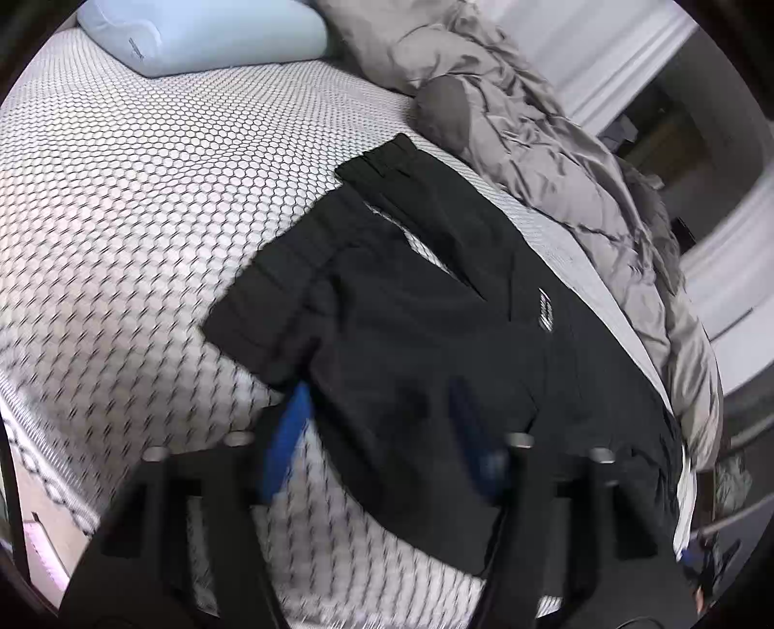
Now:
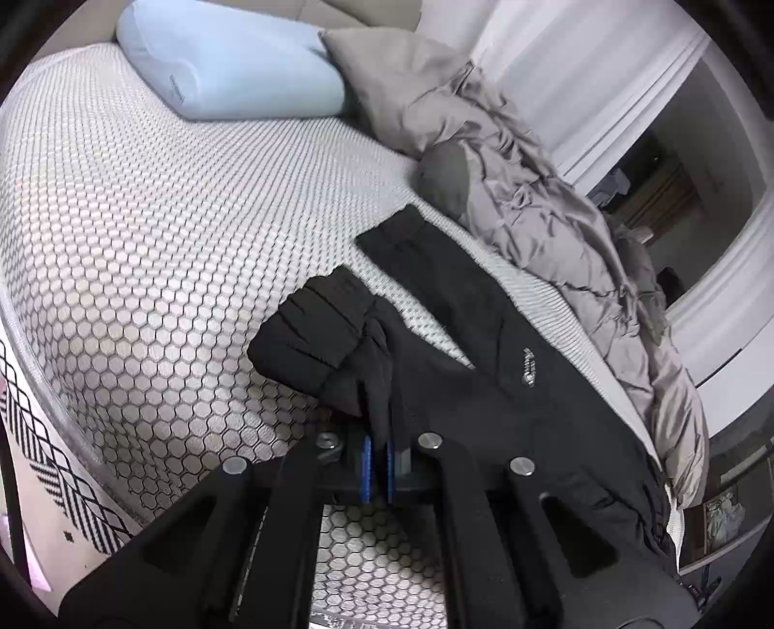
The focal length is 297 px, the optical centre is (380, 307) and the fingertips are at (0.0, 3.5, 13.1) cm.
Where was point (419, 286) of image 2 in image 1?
[412, 218]
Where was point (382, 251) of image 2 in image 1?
[369, 181]
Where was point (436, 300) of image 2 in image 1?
[434, 231]
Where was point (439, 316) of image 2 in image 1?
[439, 249]
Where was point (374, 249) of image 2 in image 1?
[359, 178]
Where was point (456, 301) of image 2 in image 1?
[459, 235]
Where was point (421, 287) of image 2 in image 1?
[414, 218]
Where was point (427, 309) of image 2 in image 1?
[423, 242]
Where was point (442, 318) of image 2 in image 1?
[442, 251]
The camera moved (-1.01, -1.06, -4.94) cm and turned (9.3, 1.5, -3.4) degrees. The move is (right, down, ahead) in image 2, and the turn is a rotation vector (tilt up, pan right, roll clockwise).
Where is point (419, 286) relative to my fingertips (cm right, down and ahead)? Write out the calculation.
Same point in image 1: (412, 218)
Lens distortion: too large to triangulate
Estimated depth ≈ 32.1 cm
Right of the camera = (x - centre x) · depth / focal length = (419 - 380) · 32.1 / 297 = 4.2 cm
Down from the camera = (y - centre y) · depth / focal length = (286 - 307) · 32.1 / 297 = -2.3 cm
Offset = (right, down, depth) - fingertips = (4.2, -2.3, 32.1) - (0.0, 3.5, 13.1) = (4.2, -5.8, 19.0) cm
Between the fingers? no
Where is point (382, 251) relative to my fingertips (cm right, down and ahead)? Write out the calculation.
Same point in image 1: (369, 181)
Lens distortion: too large to triangulate
Estimated depth ≈ 32.5 cm
Right of the camera = (x - centre x) · depth / focal length = (382 - 380) · 32.5 / 297 = 0.2 cm
Down from the camera = (y - centre y) · depth / focal length = (251 - 307) · 32.5 / 297 = -6.1 cm
Offset = (right, down, depth) - fingertips = (0.2, -6.1, 32.5) - (0.0, 3.5, 13.1) = (0.2, -9.6, 19.4) cm
Between the fingers? no
